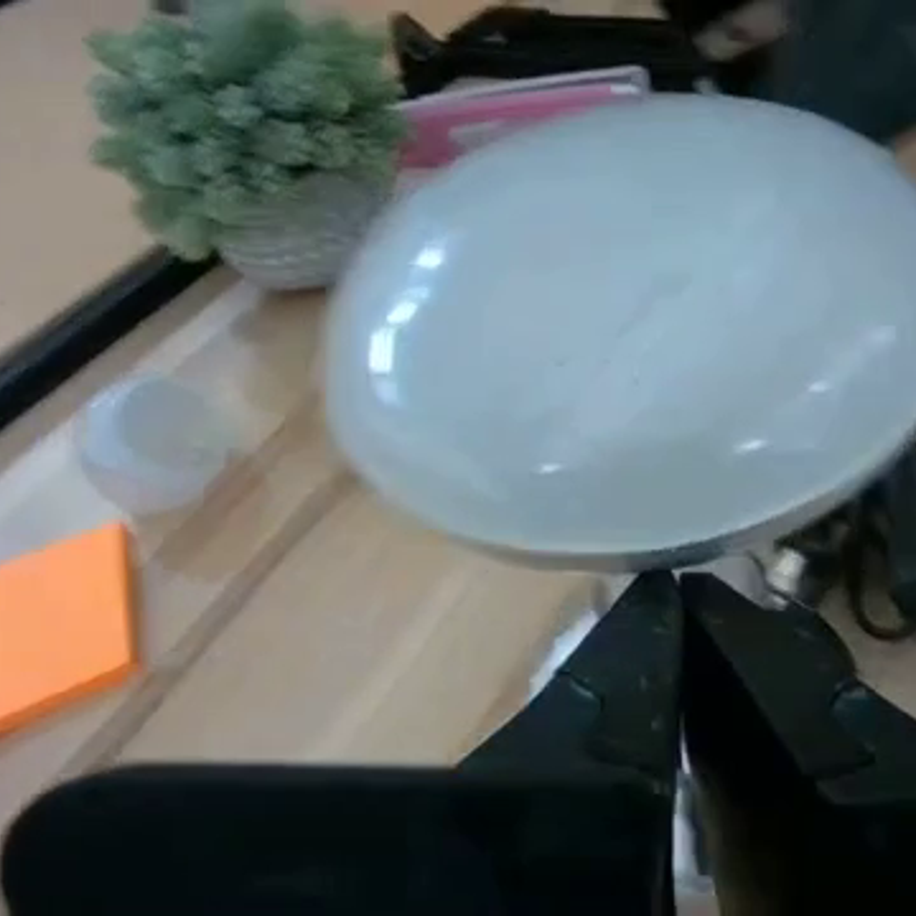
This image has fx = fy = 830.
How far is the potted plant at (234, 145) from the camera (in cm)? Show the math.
Actual span: about 13.8 cm
Edges: (95, 145), (398, 145)
Apparent span = 398 - 95 = 303 px
Distance = focal length * actual span / apparent span = 830 * 13.8 / 303 = 37.8 cm
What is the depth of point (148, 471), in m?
0.328
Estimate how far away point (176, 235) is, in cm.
38.2
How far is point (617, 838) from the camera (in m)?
0.034
